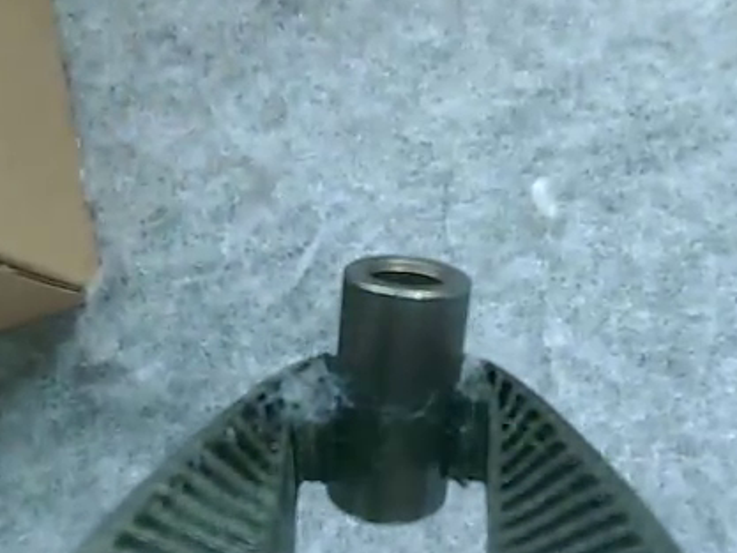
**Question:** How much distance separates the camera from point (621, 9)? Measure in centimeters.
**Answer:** about 17.5 cm

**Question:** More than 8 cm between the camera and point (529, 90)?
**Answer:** yes

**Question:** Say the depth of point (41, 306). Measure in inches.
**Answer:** about 7.2 in

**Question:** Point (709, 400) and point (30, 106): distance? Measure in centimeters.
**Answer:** about 15.6 cm

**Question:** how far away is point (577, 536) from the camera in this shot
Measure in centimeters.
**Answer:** about 8.9 cm

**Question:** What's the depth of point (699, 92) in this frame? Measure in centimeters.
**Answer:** about 16.7 cm

